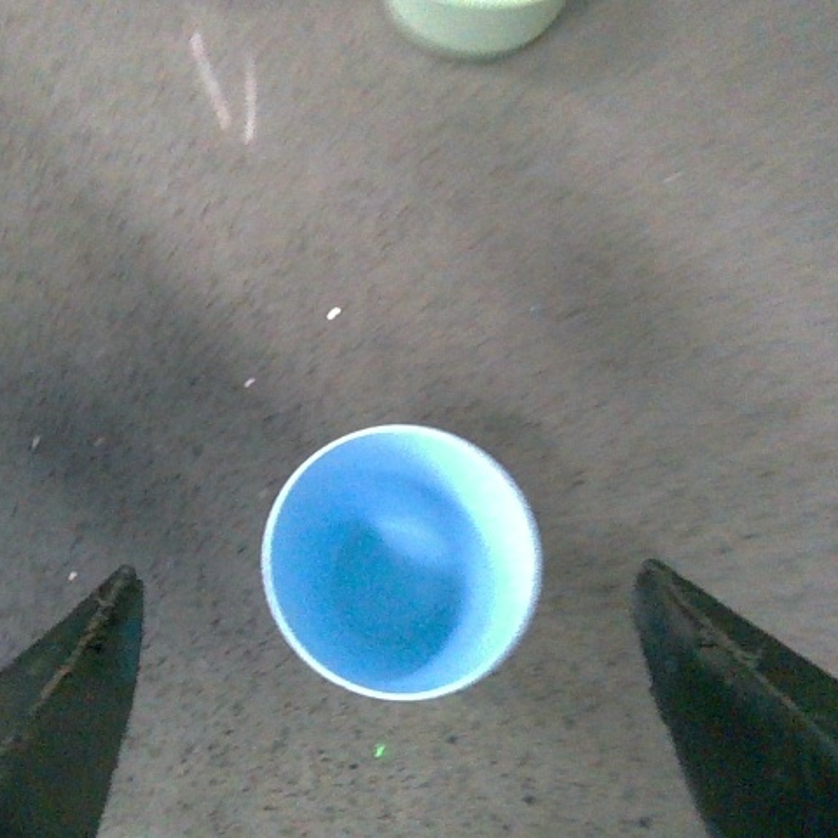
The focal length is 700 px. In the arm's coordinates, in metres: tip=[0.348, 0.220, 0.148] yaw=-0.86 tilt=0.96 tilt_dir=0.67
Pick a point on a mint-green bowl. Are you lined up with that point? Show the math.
Mint-green bowl: pixel (477, 30)
Where the gripper would land if lowered vertically: (329, 666)
Error right in the picture ≈ 0.071 m
Error up in the picture ≈ 0.306 m
Picture right, in the arm's axes = (cos(yaw), sin(yaw)) = (cos(-0.86), sin(-0.86)) = (0.652, -0.758)
Picture up, in the arm's axes = (-sin(yaw), cos(yaw)) = (0.758, 0.652)
Move = error right × picture right + error up × picture up = 0.071 × (0.652, -0.758) + 0.306 × (0.758, 0.652) = (0.278, 0.146) m
Goal = tip + move = (0.348, 0.220) + (0.278, 0.146) = (0.626, 0.366) m
Distance to move = √(0.278² + 0.146²) = 0.314 m
Lined up (within 0.02 m)? 0.314 ≥ 0.02, so no
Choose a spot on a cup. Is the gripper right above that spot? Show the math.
Cup: pixel (404, 549)
Where the gripper would land if lowered vertically: (329, 666)
Error right in the picture ≈ 0.034 m
Error up in the picture ≈ 0.053 m
Picture right, in the arm's axes = (cos(yaw), sin(yaw)) = (cos(-0.86), sin(-0.86)) = (0.652, -0.758)
Picture up, in the arm's axes = (-sin(yaw), cos(yaw)) = (0.758, 0.652)
Move = error right × picture right + error up × picture up = 0.034 × (0.652, -0.758) + 0.053 × (0.758, 0.652) = (0.062, 0.009) m
Goal = tip + move = (0.348, 0.220) + (0.062, 0.009) = (0.410, 0.229) m
Distance to move = √(0.062² + 0.009²) = 0.063 m
Lined up (within 0.02 m)? 0.063 ≥ 0.02, so no
